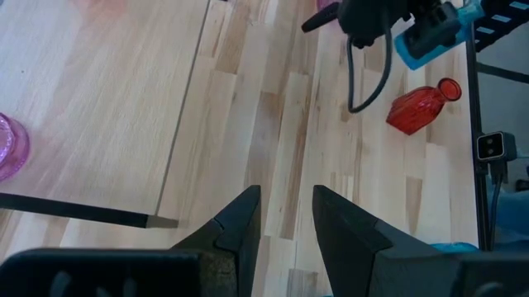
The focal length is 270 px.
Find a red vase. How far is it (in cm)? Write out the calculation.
Pixel: (417, 106)
Opposite edges: (414, 90), (433, 120)
Apparent size = √((433 − 414)² + (120 − 90)²) = 36 px
Actual size ≈ 5.5 cm
Distance = focal length × actual size / apparent size = 270 × 5.5 / 36 = 41.2 cm
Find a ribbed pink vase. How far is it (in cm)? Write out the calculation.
Pixel: (13, 134)
Opposite edges: (14, 120), (14, 173)
Apparent size = 173 − 120 = 53 px
Actual size ≈ 4.8 cm
Distance = focal length × actual size / apparent size = 270 × 4.8 / 53 = 24.5 cm
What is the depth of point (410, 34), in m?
0.319
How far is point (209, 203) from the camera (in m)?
0.394
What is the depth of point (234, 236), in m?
0.065
